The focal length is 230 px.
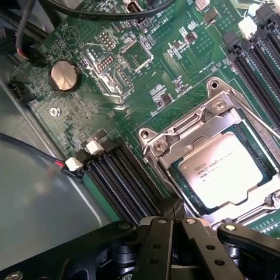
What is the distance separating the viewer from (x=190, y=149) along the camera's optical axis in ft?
0.480

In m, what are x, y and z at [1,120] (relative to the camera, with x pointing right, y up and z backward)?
(-0.090, 0.013, -0.154)

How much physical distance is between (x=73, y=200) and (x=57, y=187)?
1.5 cm

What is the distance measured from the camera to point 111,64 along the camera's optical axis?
158 millimetres

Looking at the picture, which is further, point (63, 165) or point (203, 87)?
point (63, 165)

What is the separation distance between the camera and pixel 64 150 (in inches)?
7.06

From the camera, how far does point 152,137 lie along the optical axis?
15.8cm

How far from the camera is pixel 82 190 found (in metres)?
0.175

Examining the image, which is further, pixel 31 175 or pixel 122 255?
pixel 31 175

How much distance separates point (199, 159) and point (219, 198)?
0.096ft

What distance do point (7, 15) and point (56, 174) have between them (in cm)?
12.1

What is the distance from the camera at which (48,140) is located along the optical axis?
17.7cm

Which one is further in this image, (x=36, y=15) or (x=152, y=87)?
(x=36, y=15)

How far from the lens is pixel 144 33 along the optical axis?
0.487 ft

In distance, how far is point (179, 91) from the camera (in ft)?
0.489

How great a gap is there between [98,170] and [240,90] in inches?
4.40

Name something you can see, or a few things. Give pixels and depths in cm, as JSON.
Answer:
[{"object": "cpu", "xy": [223, 170], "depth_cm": 14.3}]

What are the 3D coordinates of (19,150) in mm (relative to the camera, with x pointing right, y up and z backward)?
(-77, -7, -151)
